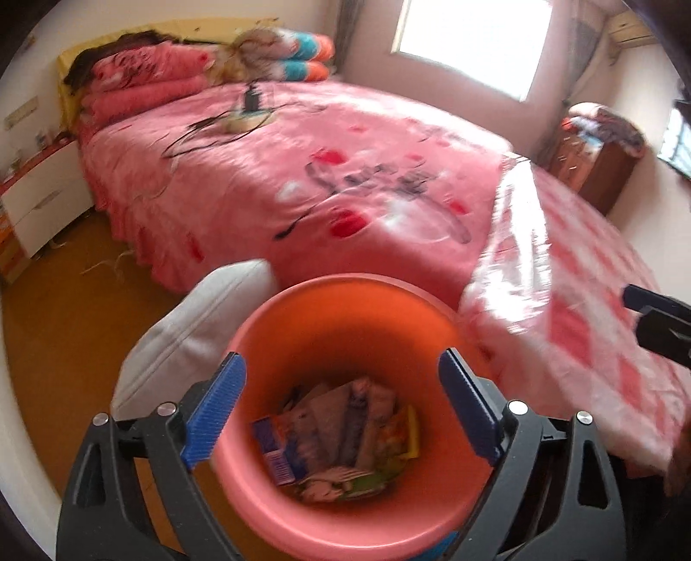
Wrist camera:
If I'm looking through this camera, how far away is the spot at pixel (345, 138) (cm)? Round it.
~60 cm
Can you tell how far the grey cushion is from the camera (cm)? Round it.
~22 cm
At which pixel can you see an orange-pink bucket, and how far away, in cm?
(346, 287), 23 cm
